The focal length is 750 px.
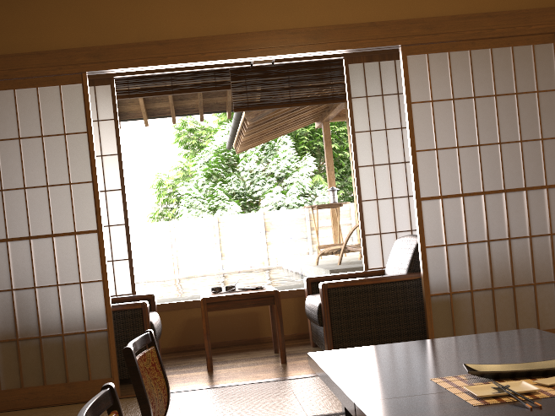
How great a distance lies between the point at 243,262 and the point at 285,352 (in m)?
7.24

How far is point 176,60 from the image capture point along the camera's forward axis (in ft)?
14.7

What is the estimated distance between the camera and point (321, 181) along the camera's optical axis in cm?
1952

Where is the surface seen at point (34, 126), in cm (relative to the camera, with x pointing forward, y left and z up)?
(798, 260, 87)

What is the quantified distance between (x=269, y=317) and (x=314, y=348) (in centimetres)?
70

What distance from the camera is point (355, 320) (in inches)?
192

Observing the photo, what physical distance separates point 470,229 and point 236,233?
16.5 feet

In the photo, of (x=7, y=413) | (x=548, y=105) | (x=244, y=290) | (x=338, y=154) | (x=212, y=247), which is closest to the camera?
(x=7, y=413)

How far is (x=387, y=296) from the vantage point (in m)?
4.89

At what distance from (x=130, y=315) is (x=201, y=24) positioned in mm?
1850

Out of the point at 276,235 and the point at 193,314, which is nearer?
the point at 193,314

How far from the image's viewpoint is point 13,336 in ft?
23.6

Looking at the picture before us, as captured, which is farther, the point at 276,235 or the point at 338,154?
the point at 338,154

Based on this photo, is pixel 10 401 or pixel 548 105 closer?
pixel 10 401

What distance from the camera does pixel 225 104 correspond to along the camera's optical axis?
25.6 ft

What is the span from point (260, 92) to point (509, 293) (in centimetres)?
359

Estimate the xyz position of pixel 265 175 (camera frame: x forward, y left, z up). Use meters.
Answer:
(17.17, 0.27, 0.73)

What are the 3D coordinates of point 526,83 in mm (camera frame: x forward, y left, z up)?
(8226, -2671, 1326)

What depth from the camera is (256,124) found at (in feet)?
28.6

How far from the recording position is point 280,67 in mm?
6308

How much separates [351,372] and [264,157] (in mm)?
15529

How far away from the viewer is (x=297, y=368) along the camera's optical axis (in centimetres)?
478

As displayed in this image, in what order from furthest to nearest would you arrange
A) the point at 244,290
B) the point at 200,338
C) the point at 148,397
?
the point at 200,338 > the point at 244,290 > the point at 148,397
